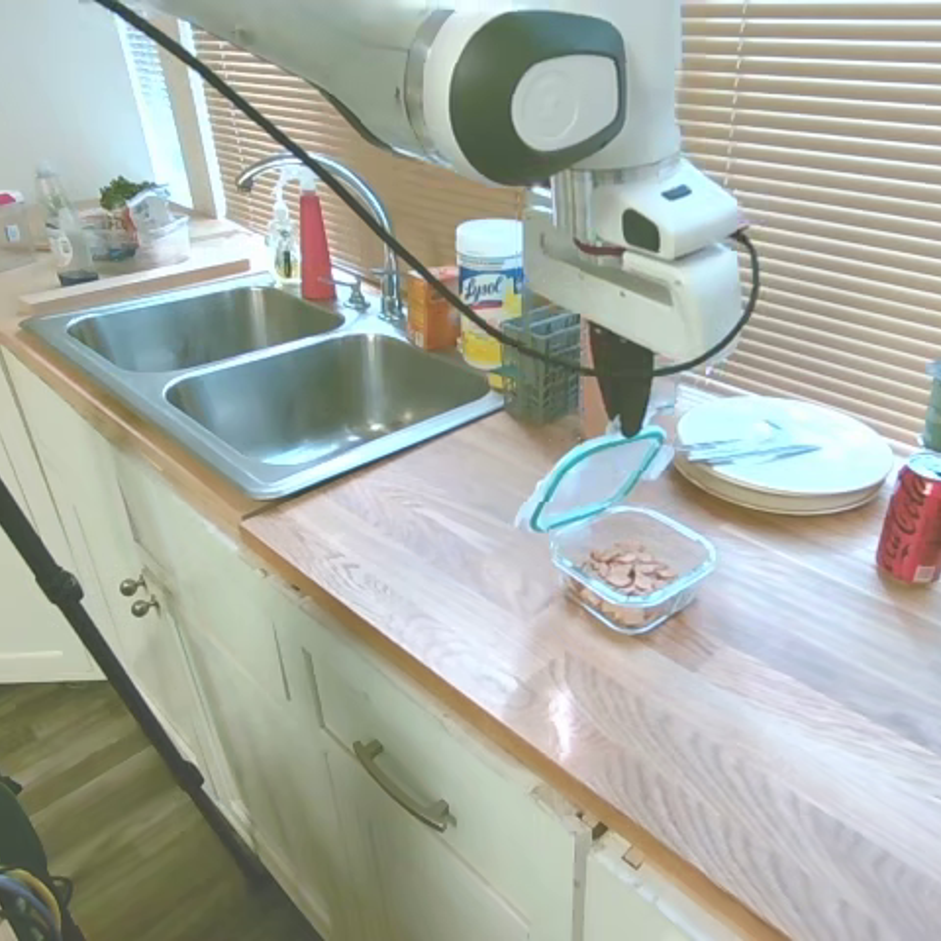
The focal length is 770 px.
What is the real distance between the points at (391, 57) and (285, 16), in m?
0.06
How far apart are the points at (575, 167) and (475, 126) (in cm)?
10.2
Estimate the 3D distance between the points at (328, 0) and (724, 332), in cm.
30.1
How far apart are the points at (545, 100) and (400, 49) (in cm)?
9.0
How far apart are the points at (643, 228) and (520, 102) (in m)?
0.11
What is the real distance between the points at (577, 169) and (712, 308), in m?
0.12
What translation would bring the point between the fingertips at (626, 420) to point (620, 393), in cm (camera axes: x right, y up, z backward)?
-0.8, 2.0, 3.0
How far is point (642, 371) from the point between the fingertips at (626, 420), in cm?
5.8
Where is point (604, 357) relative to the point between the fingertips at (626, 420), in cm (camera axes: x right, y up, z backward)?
-2.0, 4.7, 3.5
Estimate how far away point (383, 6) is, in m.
0.44
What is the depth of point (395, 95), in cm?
42.6
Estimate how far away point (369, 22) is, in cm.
44.0
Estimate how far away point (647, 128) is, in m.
0.46
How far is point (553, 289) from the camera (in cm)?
60.2
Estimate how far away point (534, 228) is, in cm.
58.7
